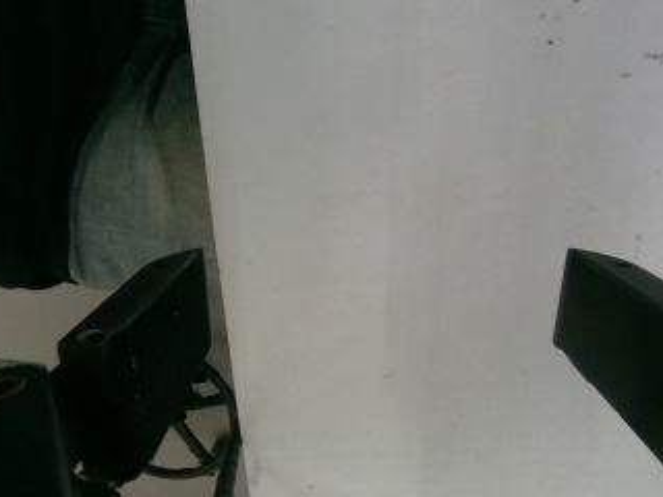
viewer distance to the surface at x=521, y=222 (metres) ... 0.244
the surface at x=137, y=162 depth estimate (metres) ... 0.343
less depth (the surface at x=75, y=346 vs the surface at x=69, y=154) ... surface at x=75, y=346
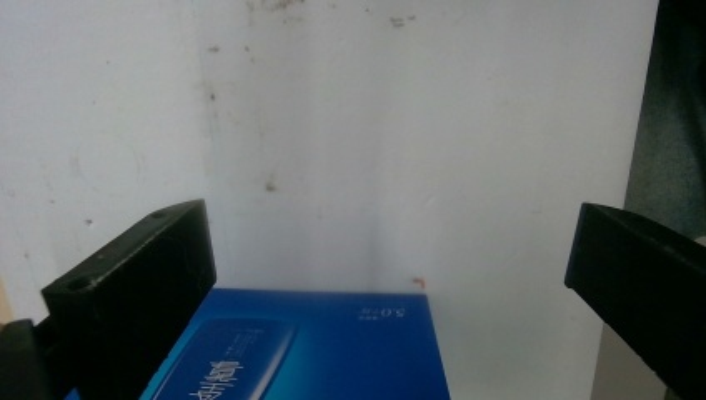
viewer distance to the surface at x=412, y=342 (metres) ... 0.227
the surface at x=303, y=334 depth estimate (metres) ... 0.236
